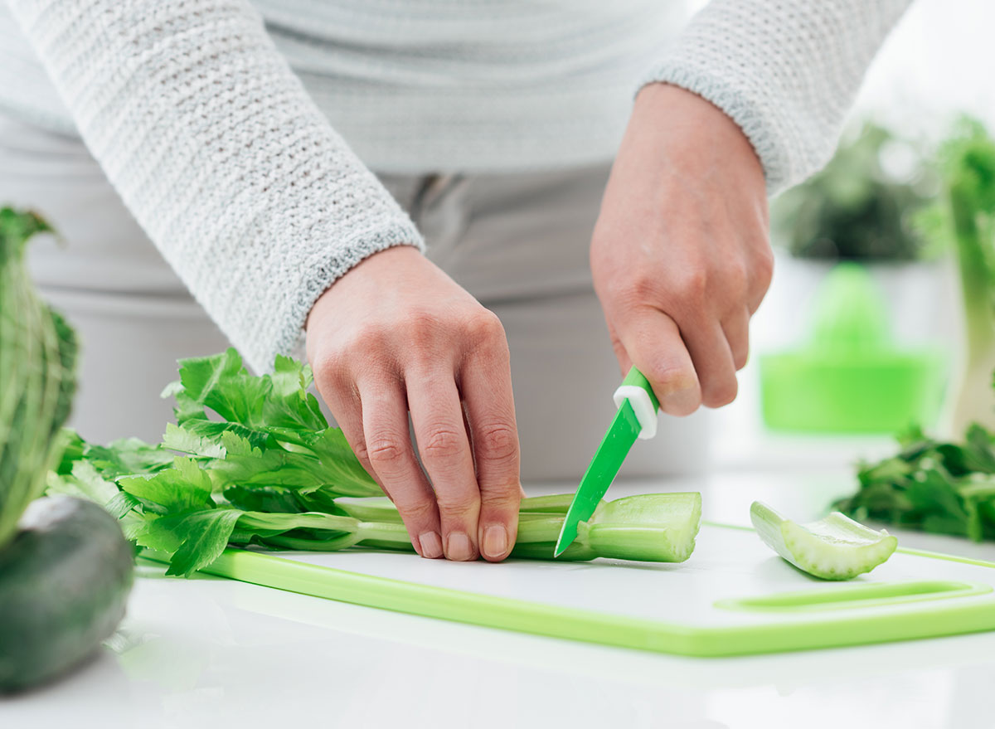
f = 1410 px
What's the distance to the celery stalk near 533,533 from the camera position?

roughly 720 millimetres

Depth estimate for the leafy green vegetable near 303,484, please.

roughly 733 millimetres

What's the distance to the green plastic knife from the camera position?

roughly 733 millimetres

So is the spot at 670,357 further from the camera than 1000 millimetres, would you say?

nope

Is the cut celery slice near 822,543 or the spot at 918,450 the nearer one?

the cut celery slice near 822,543

